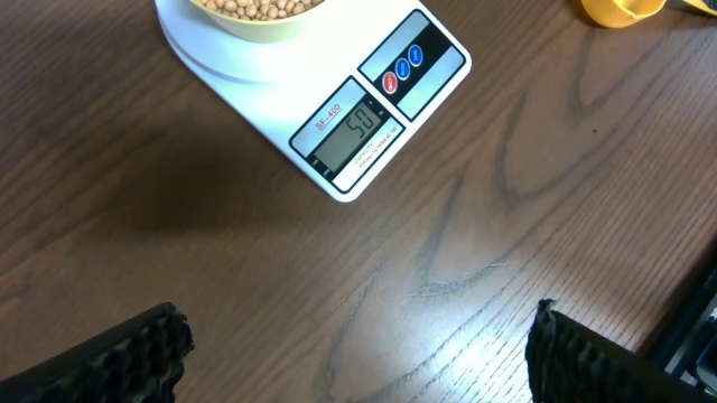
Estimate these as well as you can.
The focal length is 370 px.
Give me a length estimate for the display located at <352, 133>.
A: 8 inches
B: 4 inches
C: 2 inches
Answer: C: 2 inches
Does the display located at <352, 133> stretch wider than 2 inches?
A: No
B: Yes
Answer: A: No
What distance is the display located at <352, 133> from the camera at?
A: 23 inches
B: 10 inches
C: 50 inches
Answer: B: 10 inches
